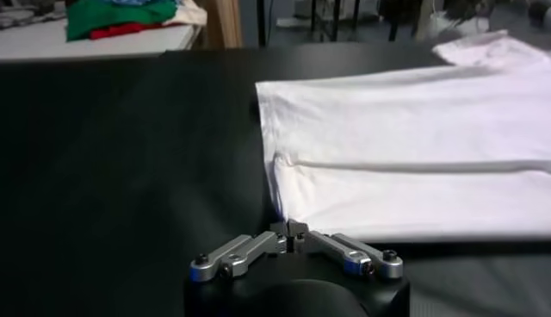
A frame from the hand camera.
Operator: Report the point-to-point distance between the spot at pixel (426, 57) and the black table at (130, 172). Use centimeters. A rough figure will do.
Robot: The spot at pixel (426, 57) and the black table at (130, 172) are 55 centimetres apart.
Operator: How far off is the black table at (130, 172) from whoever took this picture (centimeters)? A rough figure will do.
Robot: The black table at (130, 172) has a depth from the camera of 32 centimetres.
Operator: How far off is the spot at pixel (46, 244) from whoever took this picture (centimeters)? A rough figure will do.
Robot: The estimated depth of the spot at pixel (46, 244) from the camera is 26 centimetres.
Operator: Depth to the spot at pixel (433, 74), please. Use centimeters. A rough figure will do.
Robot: The camera sees the spot at pixel (433, 74) at a depth of 45 centimetres.
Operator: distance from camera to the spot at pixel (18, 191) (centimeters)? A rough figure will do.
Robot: The spot at pixel (18, 191) lies at roughly 31 centimetres from the camera.
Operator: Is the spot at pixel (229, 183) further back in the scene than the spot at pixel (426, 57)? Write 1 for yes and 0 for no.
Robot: 0
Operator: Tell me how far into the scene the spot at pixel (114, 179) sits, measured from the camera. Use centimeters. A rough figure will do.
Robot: The spot at pixel (114, 179) appears at a camera distance of 32 centimetres.
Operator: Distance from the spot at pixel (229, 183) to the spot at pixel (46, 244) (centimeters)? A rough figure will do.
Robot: The distance from the spot at pixel (46, 244) to the spot at pixel (229, 183) is 18 centimetres.
